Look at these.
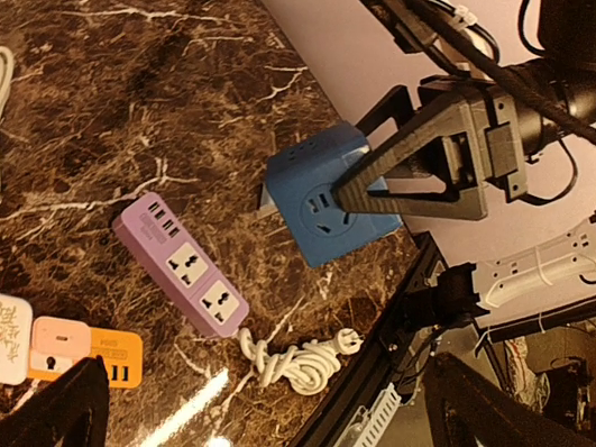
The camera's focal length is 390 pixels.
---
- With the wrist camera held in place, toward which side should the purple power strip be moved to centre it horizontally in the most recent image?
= right
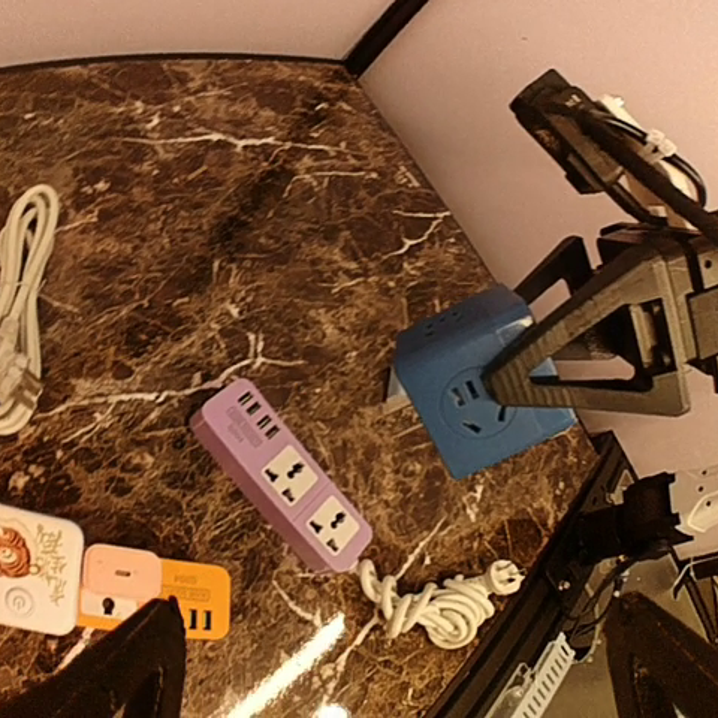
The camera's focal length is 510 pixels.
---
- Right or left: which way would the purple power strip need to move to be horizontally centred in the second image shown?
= right
